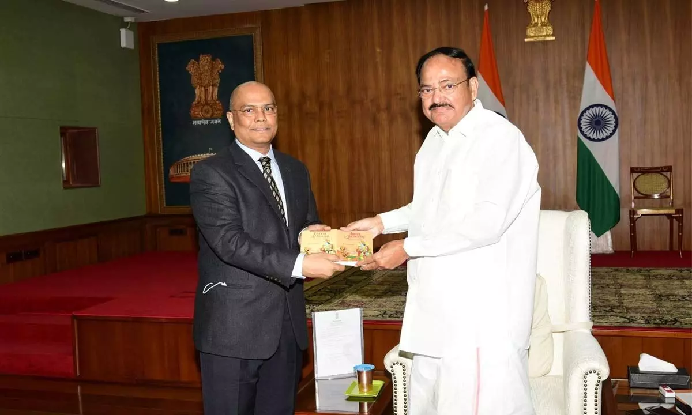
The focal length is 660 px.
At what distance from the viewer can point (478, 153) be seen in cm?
195

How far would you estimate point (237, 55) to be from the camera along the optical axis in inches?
323

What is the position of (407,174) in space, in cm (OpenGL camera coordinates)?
(73, 39, -772)

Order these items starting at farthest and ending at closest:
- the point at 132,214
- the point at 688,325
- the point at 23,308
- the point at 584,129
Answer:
the point at 132,214 → the point at 584,129 → the point at 23,308 → the point at 688,325

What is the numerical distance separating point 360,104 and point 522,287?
6.05 metres

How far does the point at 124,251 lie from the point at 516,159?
7108mm

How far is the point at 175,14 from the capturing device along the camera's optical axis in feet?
26.9

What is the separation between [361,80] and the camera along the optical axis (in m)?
7.81

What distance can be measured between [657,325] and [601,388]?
5.00 ft

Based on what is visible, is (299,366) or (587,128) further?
(587,128)

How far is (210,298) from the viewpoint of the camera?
229 cm

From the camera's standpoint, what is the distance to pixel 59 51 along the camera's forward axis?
7.22 m

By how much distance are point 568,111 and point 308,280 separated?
3486 mm

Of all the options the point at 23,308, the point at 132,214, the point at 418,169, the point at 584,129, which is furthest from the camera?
the point at 132,214

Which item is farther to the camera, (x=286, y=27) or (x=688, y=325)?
(x=286, y=27)

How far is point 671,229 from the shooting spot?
666 centimetres

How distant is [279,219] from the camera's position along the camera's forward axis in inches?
92.8

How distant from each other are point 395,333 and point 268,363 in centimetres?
169

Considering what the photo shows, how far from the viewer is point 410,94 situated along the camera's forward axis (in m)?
7.60

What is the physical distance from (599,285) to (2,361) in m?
4.40

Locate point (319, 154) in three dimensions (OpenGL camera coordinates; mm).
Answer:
(-327, 650, -8031)

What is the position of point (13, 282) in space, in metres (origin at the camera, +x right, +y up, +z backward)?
(-3.29, -0.74, -6.52)

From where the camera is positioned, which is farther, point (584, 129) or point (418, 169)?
point (584, 129)
